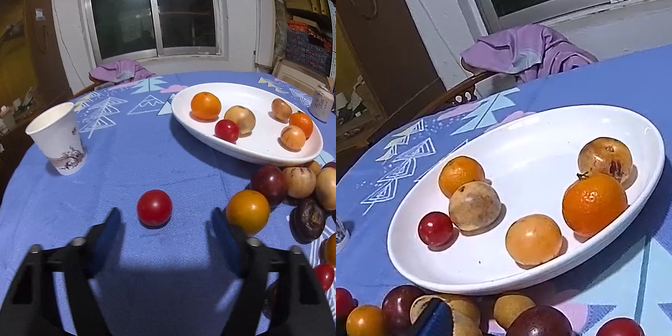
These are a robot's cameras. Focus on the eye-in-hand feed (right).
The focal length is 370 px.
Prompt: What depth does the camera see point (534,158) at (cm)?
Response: It's about 39.4 cm away.

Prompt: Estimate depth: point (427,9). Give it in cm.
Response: That's 145.3 cm.

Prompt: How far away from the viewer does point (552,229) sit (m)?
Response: I'd estimate 0.244 m.

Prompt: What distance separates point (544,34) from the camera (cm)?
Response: 110.3 cm.

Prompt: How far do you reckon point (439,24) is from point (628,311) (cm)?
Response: Around 149.7 cm, point to point.

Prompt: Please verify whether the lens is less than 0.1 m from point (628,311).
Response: No

